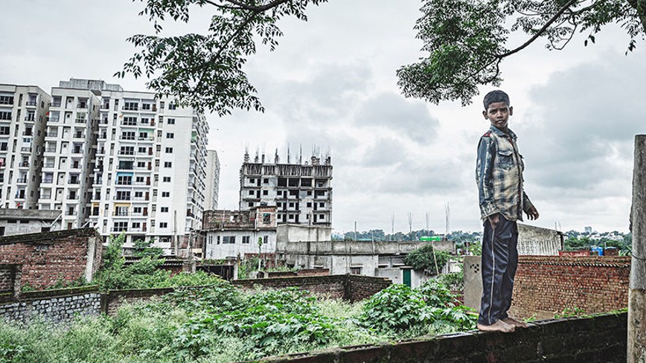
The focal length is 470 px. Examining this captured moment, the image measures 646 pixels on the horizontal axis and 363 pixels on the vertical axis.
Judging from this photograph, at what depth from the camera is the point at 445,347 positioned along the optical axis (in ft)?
9.75

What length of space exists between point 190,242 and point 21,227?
43.5 feet

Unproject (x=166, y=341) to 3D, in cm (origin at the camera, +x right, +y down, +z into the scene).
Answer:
(-197, 208, 665)

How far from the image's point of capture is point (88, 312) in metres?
14.1

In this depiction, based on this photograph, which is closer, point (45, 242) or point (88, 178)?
point (45, 242)

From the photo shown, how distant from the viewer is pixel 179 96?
7179 millimetres

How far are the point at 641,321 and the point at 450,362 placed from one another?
4.75ft

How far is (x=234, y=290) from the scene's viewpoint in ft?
39.9

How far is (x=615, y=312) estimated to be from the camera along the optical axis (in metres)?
3.66

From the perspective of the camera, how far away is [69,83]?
64658 millimetres

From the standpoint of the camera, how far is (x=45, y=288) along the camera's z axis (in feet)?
58.3

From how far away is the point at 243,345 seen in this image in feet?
16.8

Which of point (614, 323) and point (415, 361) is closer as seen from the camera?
point (415, 361)

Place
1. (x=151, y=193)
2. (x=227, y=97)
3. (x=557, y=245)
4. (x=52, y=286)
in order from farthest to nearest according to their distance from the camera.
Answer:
1. (x=151, y=193)
2. (x=52, y=286)
3. (x=557, y=245)
4. (x=227, y=97)

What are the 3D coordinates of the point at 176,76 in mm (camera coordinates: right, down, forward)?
(-1951, -1445, 6891)

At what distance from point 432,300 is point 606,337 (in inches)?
124

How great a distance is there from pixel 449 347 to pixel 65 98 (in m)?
69.2

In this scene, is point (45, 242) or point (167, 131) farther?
point (167, 131)

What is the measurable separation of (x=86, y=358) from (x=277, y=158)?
6626cm

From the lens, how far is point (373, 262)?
3286cm

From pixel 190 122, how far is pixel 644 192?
204ft

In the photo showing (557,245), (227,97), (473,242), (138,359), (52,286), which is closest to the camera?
(138,359)

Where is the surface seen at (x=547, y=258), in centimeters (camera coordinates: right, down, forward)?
(554, 191, 1088)
